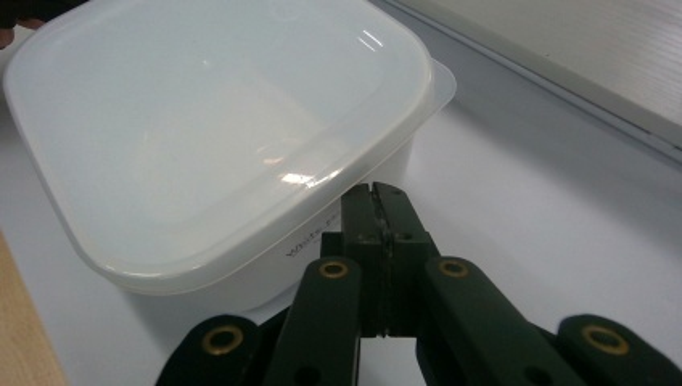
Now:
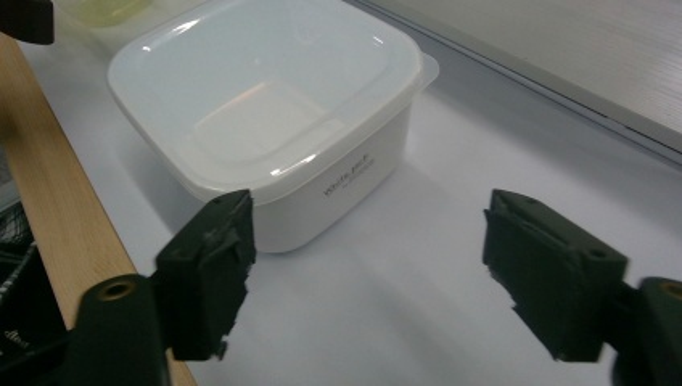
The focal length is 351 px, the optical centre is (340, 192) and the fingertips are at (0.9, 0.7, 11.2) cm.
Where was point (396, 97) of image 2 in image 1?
[396, 127]
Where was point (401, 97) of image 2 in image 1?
[403, 127]
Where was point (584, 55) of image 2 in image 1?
[621, 50]
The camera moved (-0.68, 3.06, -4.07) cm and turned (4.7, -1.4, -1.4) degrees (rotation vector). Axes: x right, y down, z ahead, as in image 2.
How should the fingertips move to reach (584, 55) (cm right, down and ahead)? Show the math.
In image 1: (621, 50)
Lens distortion: small
Without the rotation = (621, 50) rotated by (-4.7, 1.4, 1.4) degrees = (630, 87)
Shift in x = 630 − 584 = 46 px
Pixels from centre = 630 − 340 = 290 px
Depth = (focal length × move right − pixels from centre × move ahead) / shift = (351 × (-0.68) − 290 × (-4.07)) / 46 = (-238.68 − (-1180.3)) / 46 = 941.62 / 46 = 20.5 cm
Right of the camera ≈ 14.4 cm
Down from the camera ≈ -8.1 cm
Offset = (right, down, depth) − fingertips = (14.4, -8.1, 20.5) − (0.9, 0.7, 11.2) = (13.5, -8.8, 9.3) cm
Would closing now pinch that exact spot? no
